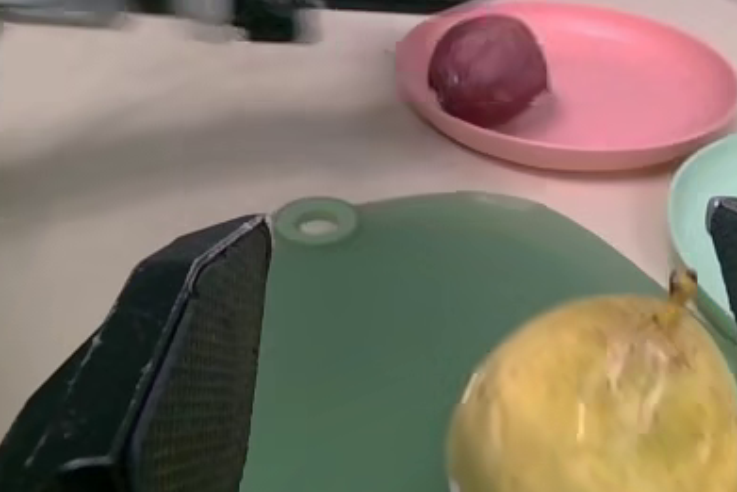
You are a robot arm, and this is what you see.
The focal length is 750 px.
The physical width of the purple-red egg comes out to 6.0 centimeters.
Measured from the camera, the pink plate is 42.6 centimeters away.
